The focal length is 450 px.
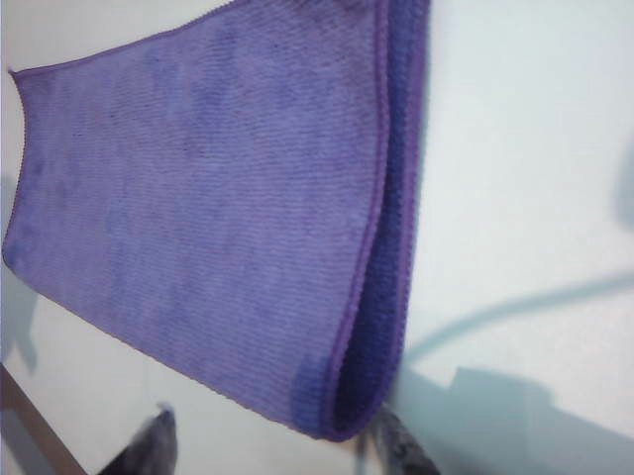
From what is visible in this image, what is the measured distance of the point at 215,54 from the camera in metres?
0.193

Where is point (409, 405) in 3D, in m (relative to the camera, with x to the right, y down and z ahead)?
(0.025, 0.049, 0.132)

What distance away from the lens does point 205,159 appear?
0.633ft

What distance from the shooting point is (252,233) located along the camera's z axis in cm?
17.1

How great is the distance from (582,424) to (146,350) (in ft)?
0.564

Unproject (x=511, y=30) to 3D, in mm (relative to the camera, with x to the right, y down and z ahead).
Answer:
(50, -54, 119)

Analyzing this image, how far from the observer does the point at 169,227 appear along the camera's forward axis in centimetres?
20.7

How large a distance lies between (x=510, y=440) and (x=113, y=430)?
21.6 cm

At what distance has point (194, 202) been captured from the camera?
7.72 inches

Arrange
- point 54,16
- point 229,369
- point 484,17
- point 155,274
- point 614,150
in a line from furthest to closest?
point 54,16
point 155,274
point 229,369
point 484,17
point 614,150

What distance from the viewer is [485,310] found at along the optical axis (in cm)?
11.9

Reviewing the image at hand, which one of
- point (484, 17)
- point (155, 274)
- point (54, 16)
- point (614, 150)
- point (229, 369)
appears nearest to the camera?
point (614, 150)

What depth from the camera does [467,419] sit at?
0.121 metres

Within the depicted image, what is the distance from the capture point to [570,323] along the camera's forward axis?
0.349 feet

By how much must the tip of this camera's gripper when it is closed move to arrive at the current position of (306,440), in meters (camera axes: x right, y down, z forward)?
(0.003, 0.034, 0.061)

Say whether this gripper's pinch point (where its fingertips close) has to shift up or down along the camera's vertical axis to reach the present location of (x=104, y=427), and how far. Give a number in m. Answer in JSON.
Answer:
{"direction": "down", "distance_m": 0.070}

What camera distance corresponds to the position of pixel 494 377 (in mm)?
117

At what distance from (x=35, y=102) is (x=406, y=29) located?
300 mm

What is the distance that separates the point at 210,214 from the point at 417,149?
0.310 ft

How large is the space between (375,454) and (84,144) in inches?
9.30

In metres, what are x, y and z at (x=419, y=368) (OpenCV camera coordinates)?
(0.028, 0.038, 0.130)

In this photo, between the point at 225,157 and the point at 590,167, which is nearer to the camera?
the point at 590,167

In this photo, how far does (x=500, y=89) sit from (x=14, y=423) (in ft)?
1.415

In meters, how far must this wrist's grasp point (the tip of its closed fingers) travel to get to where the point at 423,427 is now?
0.053

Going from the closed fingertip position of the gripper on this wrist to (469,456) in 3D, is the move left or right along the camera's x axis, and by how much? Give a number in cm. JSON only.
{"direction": "right", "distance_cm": 4.8}

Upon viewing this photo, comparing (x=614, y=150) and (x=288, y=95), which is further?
(x=288, y=95)

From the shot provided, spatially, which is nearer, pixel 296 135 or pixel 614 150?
pixel 614 150
